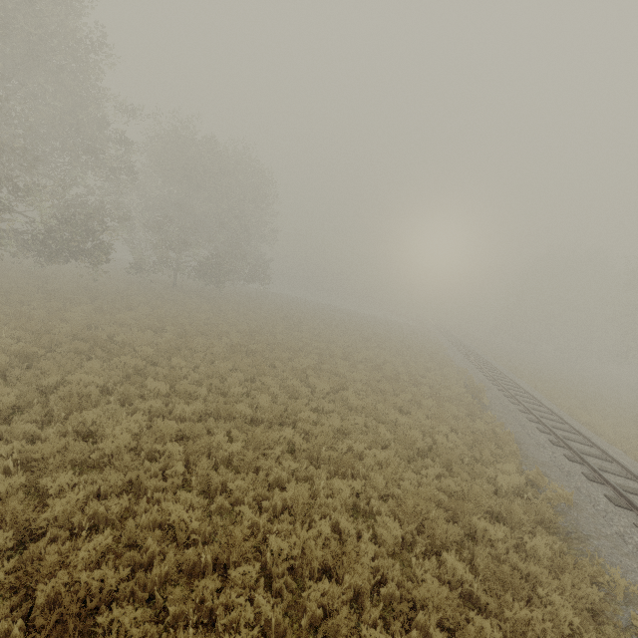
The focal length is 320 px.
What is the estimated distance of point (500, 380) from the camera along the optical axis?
2275cm

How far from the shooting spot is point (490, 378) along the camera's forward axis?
22.7m

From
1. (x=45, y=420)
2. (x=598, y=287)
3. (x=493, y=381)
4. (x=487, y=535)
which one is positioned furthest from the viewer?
(x=598, y=287)

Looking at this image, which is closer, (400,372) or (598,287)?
(400,372)

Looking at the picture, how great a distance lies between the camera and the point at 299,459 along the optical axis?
27.9 ft

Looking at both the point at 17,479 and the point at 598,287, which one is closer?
the point at 17,479

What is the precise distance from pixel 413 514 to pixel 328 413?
5.34 metres

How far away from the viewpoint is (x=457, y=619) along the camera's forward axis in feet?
16.0

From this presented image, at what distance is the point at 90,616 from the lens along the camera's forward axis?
4188mm

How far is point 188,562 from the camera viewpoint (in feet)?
16.2

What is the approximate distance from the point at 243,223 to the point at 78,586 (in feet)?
113

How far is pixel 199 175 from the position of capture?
28.0 metres

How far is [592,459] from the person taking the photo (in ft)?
38.9

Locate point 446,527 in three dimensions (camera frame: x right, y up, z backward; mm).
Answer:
(2607, -4284, -6543)

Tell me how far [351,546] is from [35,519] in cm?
498

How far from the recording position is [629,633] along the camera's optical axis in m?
5.48

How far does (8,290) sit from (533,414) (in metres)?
28.3

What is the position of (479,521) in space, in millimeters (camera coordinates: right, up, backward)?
(3545, -4466, -7023)

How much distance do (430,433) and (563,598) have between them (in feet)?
19.8

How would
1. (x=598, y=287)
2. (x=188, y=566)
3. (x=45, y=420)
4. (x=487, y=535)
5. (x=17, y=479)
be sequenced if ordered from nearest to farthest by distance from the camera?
(x=188, y=566)
(x=17, y=479)
(x=487, y=535)
(x=45, y=420)
(x=598, y=287)

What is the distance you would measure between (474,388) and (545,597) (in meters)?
12.6
